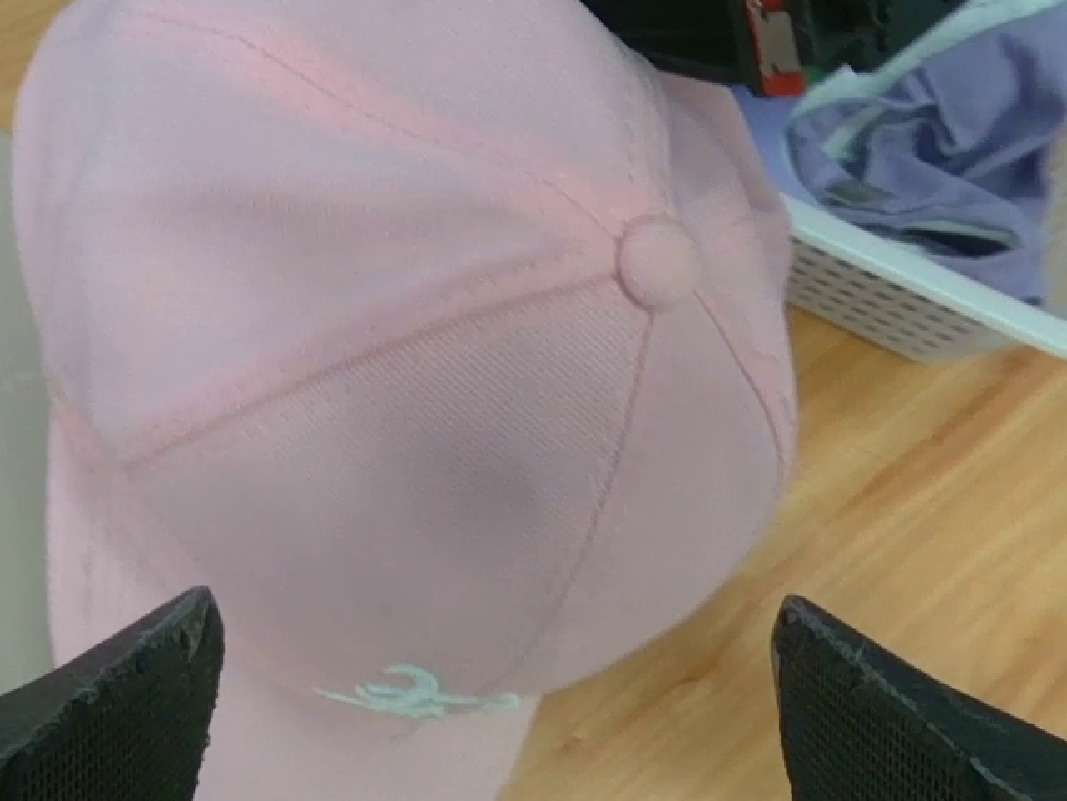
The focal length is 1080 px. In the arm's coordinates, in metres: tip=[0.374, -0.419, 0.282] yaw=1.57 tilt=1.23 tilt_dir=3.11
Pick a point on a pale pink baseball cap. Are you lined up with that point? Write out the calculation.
Pale pink baseball cap: at (408, 232)
Going straight down, the gripper lands at: (458, 707)
Error right in the picture ≈ -0.015 m
Error up in the picture ≈ 0.068 m
Picture right, in the arm's axes = (cos(yaw), sin(yaw)) = (cos(1.57), sin(1.57)) = (0.001, 1.000)
Picture up, in the arm's axes = (-sin(yaw), cos(yaw)) = (-1.000, 0.001)
Move = error right · picture right + error up · picture up = -0.015 · (0.001, 1.000) + 0.068 · (-1.000, 0.001) = (-0.068, -0.015) m
Target = tip + move = (0.374, -0.419) + (-0.068, -0.015) = (0.306, -0.434) m
Length of the move = √((-0.068)² + (-0.015)²) = 0.070 m
Lined up (within 0.02 m)? 0.070 ≥ 0.02, so no
